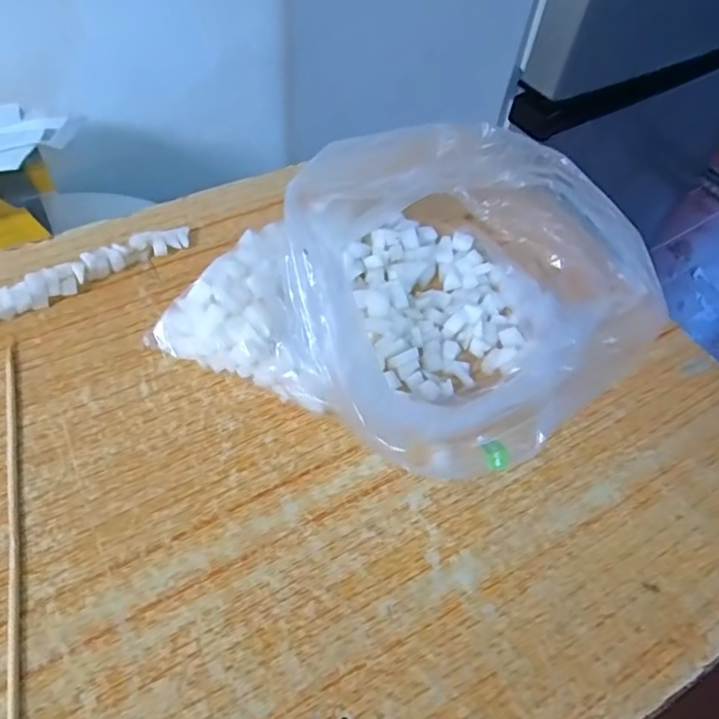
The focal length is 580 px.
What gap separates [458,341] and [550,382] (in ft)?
0.22

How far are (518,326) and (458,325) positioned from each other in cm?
3.7

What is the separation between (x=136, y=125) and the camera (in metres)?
1.04

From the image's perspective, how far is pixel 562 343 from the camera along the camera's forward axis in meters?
0.33

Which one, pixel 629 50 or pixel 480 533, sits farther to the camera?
pixel 629 50

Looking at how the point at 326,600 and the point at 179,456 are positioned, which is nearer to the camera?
the point at 326,600

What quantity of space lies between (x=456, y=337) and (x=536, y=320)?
0.161 ft

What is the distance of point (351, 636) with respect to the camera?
261 mm

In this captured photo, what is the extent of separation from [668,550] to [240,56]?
102.0 cm

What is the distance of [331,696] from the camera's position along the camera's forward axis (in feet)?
0.81

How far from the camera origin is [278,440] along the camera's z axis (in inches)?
12.35

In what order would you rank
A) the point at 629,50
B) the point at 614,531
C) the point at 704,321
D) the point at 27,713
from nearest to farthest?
the point at 27,713 < the point at 614,531 < the point at 629,50 < the point at 704,321

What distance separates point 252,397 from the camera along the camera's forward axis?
0.33 meters

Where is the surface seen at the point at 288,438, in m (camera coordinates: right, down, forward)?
(-0.039, 0.043, 0.314)

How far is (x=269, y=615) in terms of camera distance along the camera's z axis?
0.26 metres

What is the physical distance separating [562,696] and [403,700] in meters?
0.07

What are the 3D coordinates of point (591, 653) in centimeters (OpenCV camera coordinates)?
(10.6, 13.4, 26.6)

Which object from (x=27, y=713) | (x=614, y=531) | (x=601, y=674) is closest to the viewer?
(x=27, y=713)

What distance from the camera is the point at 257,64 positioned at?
3.382ft

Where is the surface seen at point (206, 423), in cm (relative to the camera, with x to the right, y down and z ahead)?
(-8.3, 3.5, 31.6)

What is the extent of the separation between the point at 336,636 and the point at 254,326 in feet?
0.53

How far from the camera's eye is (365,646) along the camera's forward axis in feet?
0.85

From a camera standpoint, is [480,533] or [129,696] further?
[480,533]
